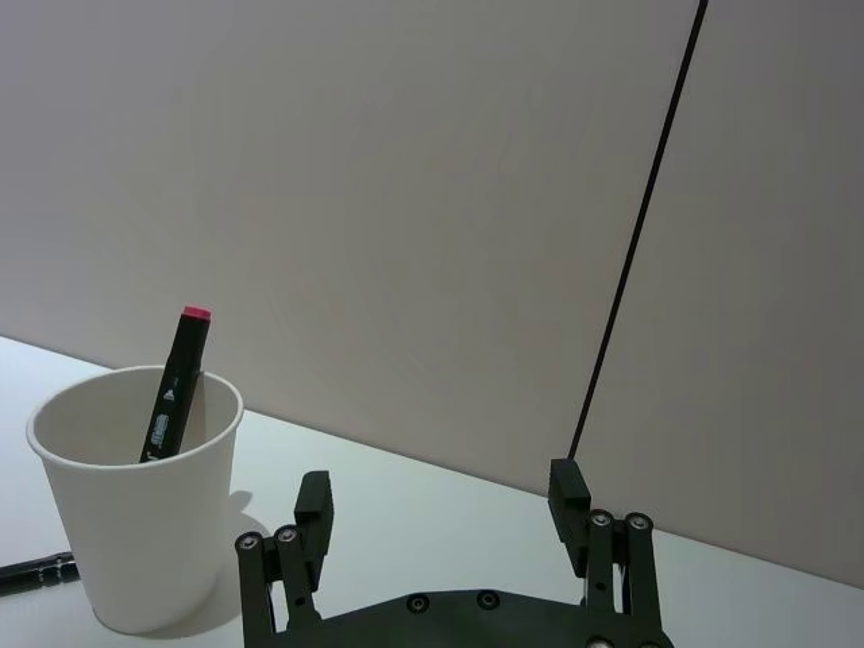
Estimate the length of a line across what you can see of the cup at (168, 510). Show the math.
Physical span ≈ 13.5 cm
Opposite edges: (115, 369), (202, 601)
Span in the image = √((202 - 115)² + (601 - 369)²) = 248 px
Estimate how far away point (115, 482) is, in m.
0.227
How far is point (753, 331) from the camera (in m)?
0.325
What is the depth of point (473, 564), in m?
0.341
